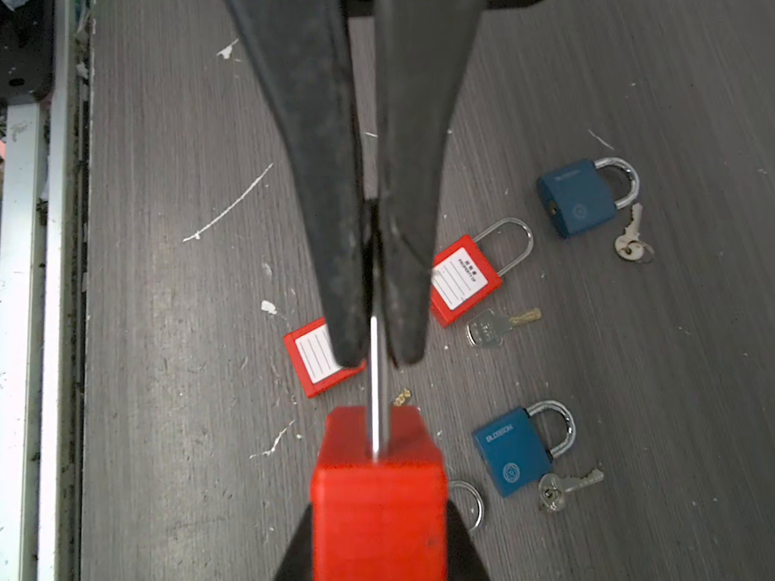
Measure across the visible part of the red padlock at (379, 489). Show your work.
Actual size ≈ 2.0 cm
Edges: (311, 489), (447, 489)
Size in pixels = 447 − 311 = 136 px
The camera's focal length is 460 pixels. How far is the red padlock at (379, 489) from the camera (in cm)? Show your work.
Depth = focal length × actual size / size in pixels = 460 × 2.0 / 136 = 6.8 cm
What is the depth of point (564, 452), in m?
0.286
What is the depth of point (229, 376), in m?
0.290
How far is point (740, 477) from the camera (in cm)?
28.7
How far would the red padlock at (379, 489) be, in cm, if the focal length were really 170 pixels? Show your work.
Depth = focal length × actual size / size in pixels = 170 × 2.0 / 136 = 2.5 cm
